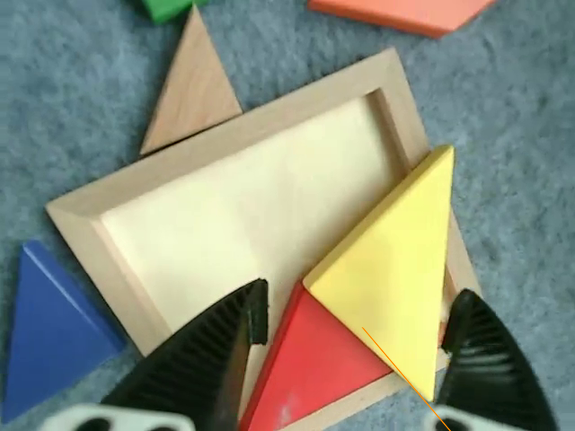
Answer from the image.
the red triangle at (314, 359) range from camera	6 inches
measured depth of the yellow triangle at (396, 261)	6 inches
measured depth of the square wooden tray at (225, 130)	5 inches
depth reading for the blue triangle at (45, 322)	5 inches
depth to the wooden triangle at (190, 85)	5 inches
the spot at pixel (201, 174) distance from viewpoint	5 inches
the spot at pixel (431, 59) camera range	6 inches
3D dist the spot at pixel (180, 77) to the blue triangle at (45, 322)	3 inches
